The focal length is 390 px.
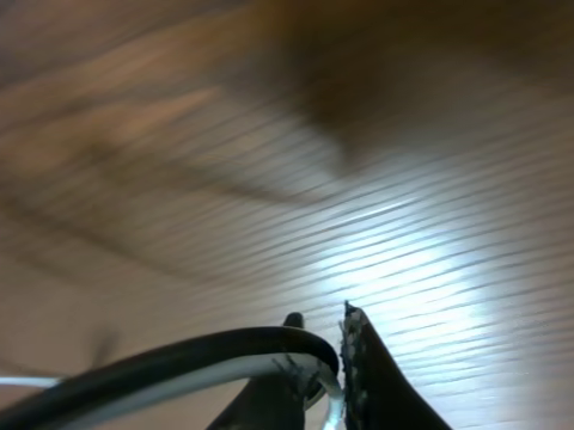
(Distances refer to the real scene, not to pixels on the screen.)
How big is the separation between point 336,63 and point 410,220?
0.190ft

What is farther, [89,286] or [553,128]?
[89,286]

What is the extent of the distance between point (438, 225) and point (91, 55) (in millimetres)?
132

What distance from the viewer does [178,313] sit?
0.576 ft

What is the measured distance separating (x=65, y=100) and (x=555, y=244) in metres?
0.180

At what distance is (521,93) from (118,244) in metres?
0.159

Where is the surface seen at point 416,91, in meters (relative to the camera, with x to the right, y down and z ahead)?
(0.040, -0.038, 0.116)

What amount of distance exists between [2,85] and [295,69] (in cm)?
11.0

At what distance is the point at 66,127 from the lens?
15.0 centimetres

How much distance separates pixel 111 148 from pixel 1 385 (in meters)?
0.170

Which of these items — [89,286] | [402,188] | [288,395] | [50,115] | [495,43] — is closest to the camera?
[288,395]

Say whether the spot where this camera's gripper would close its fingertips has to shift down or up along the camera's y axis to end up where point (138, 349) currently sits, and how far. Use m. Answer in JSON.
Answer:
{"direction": "down", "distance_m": 0.030}

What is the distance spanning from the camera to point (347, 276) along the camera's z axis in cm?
14.8

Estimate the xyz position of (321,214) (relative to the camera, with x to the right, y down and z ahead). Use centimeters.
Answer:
(1.3, 0.0, 14.0)

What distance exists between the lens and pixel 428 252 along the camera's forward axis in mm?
136

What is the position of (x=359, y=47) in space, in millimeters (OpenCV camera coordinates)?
(22, -51, 115)

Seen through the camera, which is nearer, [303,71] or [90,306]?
[303,71]

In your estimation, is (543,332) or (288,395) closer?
(288,395)

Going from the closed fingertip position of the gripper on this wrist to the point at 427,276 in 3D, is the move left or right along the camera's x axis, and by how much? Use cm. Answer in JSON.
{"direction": "right", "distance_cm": 4.4}

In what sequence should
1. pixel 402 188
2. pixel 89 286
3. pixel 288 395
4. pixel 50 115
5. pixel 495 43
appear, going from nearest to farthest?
pixel 288 395
pixel 495 43
pixel 402 188
pixel 50 115
pixel 89 286

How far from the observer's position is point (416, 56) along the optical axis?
112 millimetres

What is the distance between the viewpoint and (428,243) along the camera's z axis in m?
0.134

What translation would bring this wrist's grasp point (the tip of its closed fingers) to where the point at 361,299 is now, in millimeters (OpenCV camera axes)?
(22, -1, 56)

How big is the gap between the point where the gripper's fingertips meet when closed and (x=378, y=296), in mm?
61

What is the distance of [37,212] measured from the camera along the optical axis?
171 millimetres

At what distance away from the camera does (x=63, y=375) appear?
0.212 metres

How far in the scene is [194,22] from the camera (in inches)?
4.88
